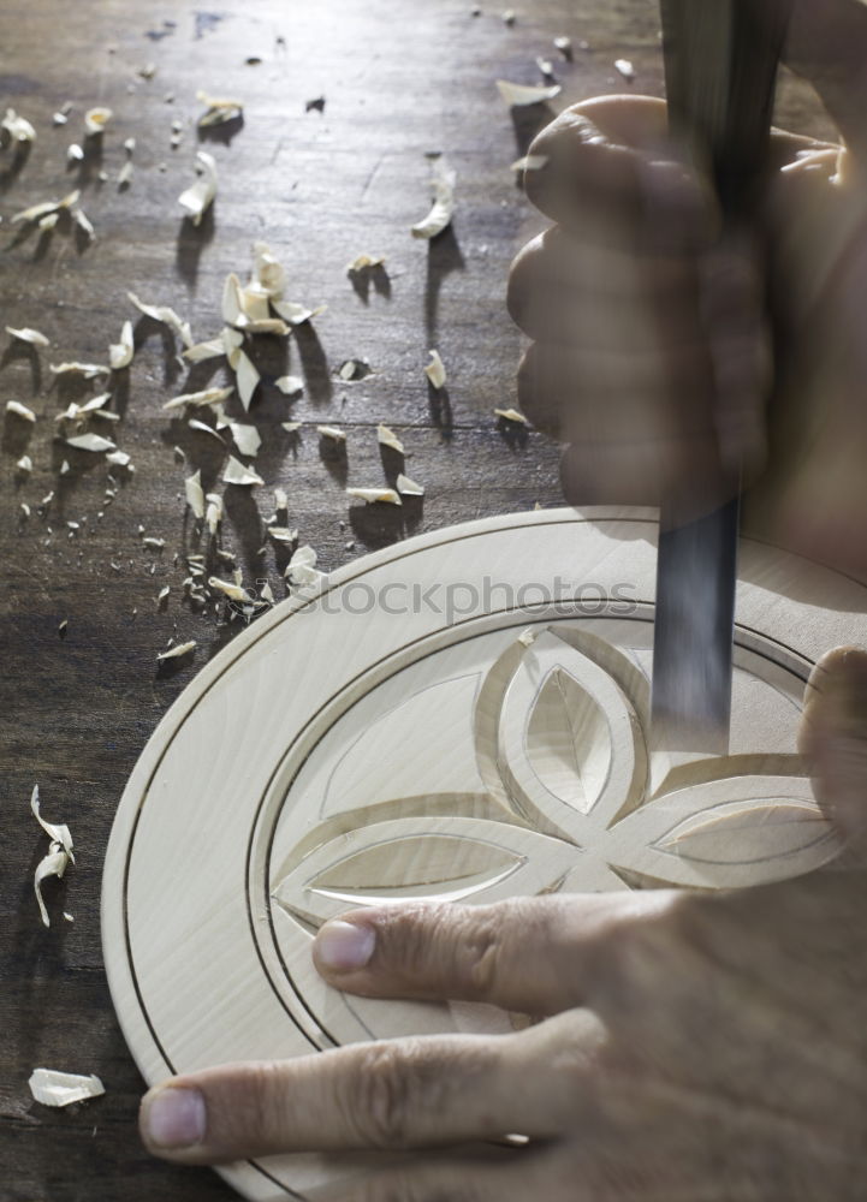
- The carved flower petal seen at (423, 866) and the wood shaving seen at (439, 200): which one is nearer to the camera?
- The carved flower petal
- Quick question, how long is the carved flower petal seen at (423, 866)?
- About 0.05 m
